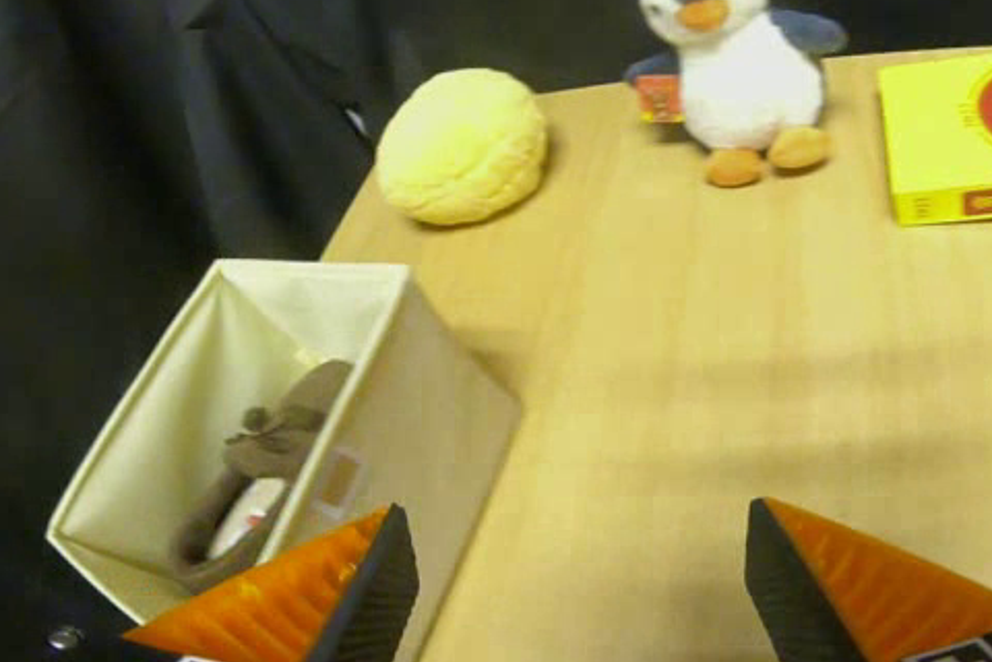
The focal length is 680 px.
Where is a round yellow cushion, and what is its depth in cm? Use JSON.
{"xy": [463, 145], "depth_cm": 57.0}
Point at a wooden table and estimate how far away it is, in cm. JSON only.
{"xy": [761, 379], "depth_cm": 42.3}
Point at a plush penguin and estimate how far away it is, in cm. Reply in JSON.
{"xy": [732, 61], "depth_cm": 50.6}
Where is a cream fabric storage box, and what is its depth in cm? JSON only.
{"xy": [420, 414], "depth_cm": 34.8}
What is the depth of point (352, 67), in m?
0.968
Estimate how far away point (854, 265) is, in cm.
46.1
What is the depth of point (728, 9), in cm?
47.0
